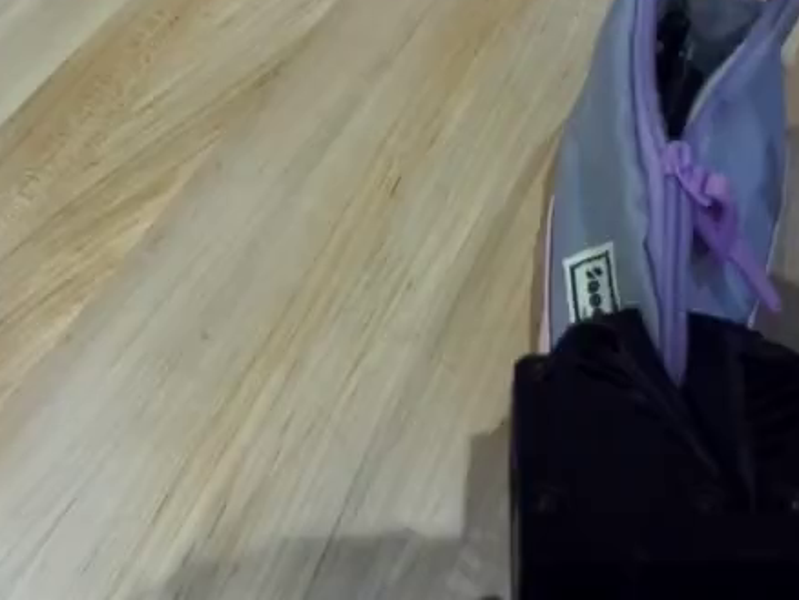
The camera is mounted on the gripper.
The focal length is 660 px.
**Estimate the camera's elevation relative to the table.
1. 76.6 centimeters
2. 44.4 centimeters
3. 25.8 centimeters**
3

